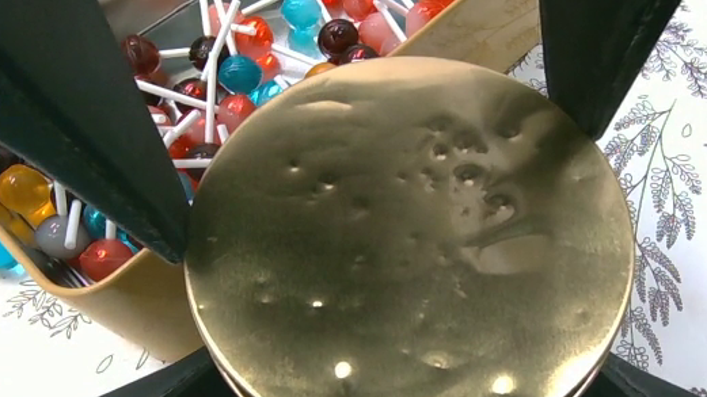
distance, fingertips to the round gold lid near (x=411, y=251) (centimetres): 6
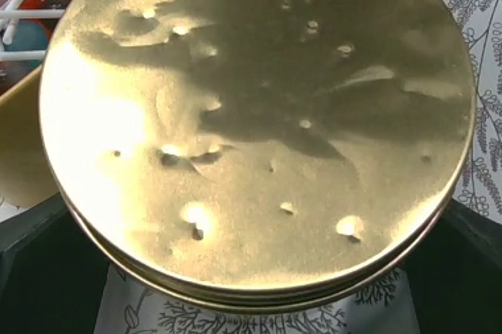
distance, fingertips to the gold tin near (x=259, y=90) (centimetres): 6
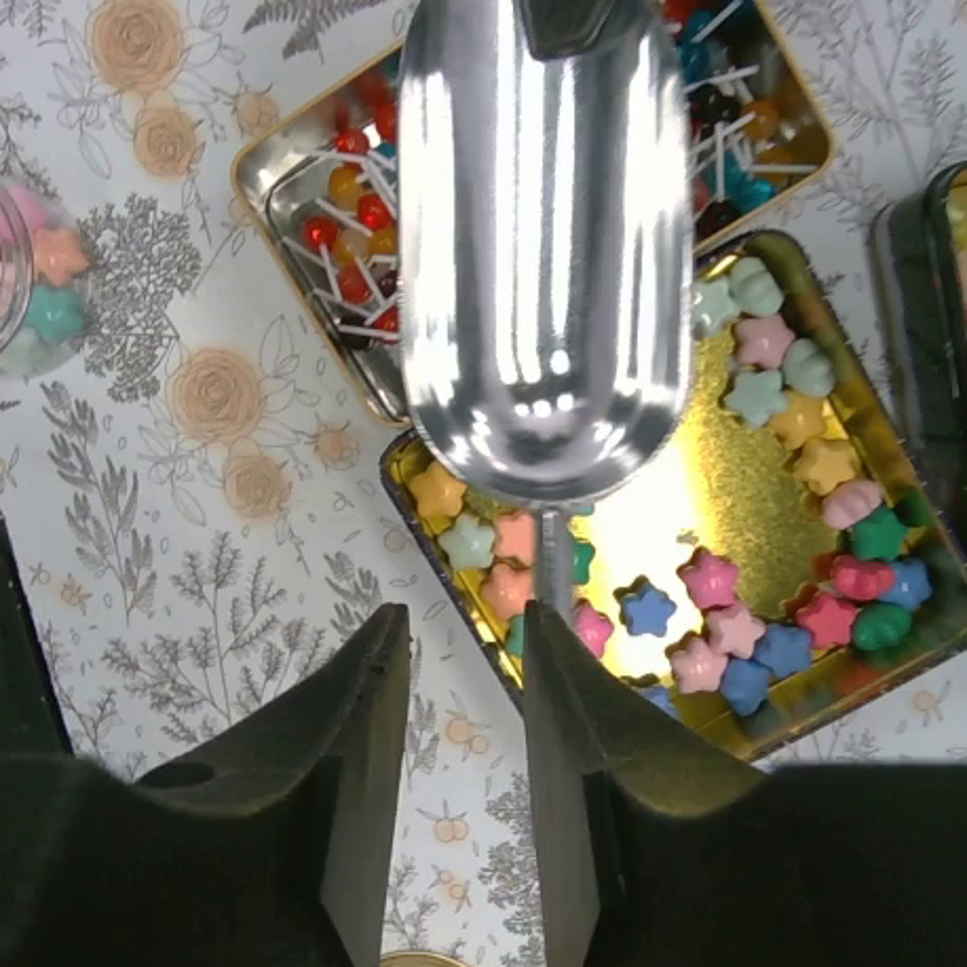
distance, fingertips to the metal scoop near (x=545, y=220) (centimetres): 8
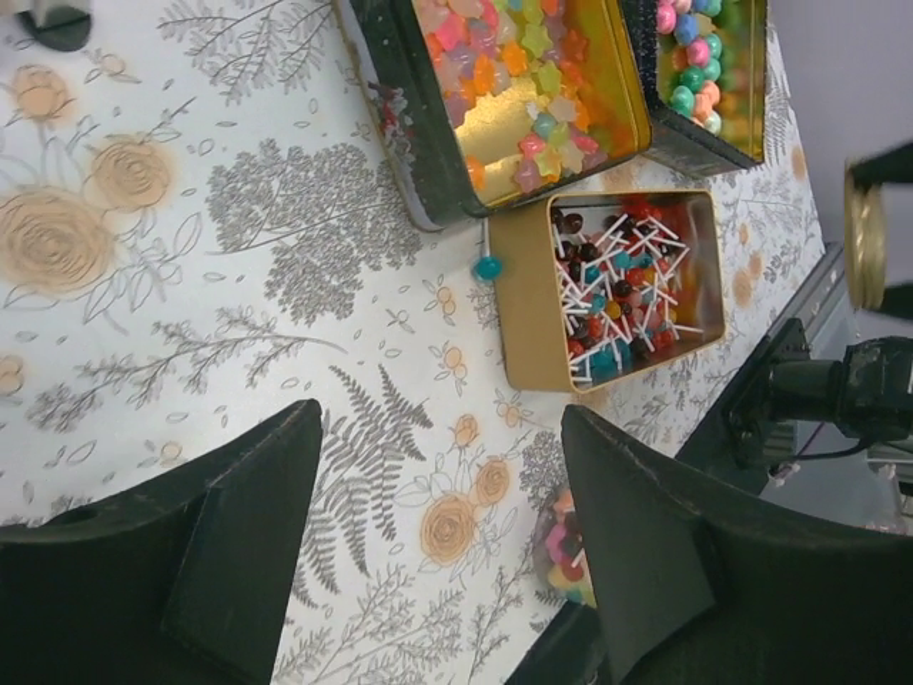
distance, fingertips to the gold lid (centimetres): 25
